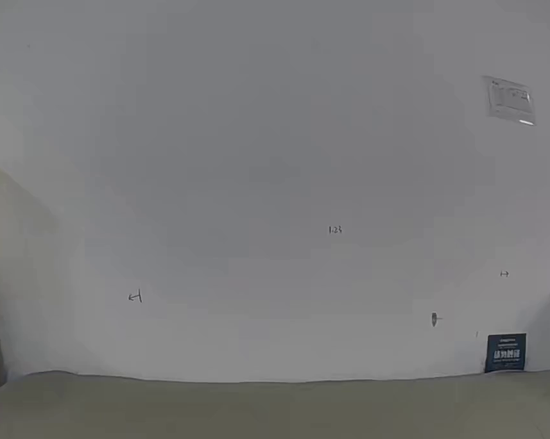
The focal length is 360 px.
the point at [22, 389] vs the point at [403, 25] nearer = point at [22, 389]
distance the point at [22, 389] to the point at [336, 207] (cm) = 114.8
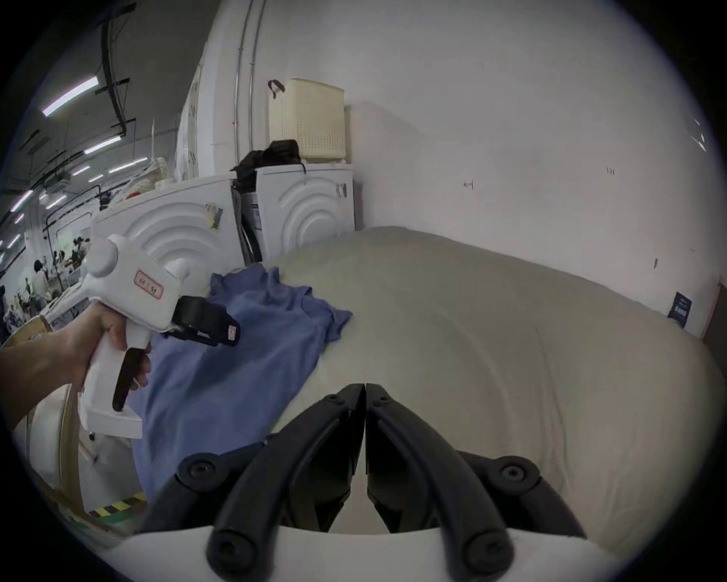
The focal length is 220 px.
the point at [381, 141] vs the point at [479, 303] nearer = point at [479, 303]
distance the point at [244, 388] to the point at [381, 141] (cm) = 124.0
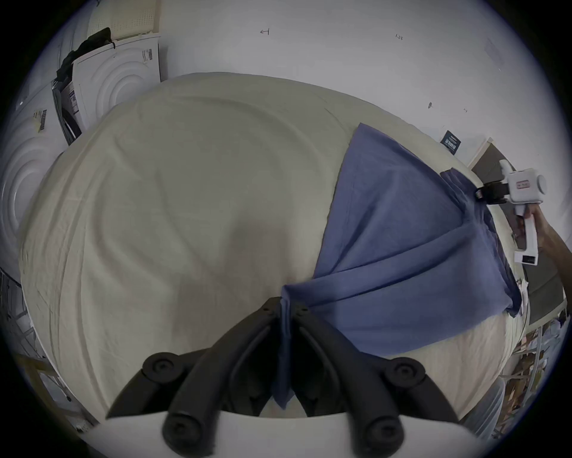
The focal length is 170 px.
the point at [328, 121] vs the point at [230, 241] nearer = point at [230, 241]
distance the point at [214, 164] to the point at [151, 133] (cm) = 17.4
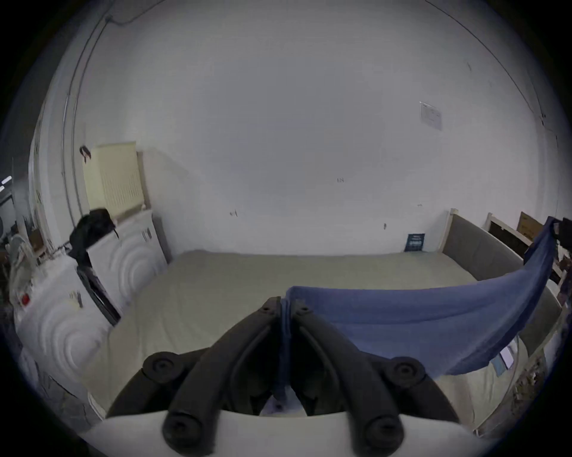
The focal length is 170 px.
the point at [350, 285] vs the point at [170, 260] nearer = point at [350, 285]
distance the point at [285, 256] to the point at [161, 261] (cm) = 91.3
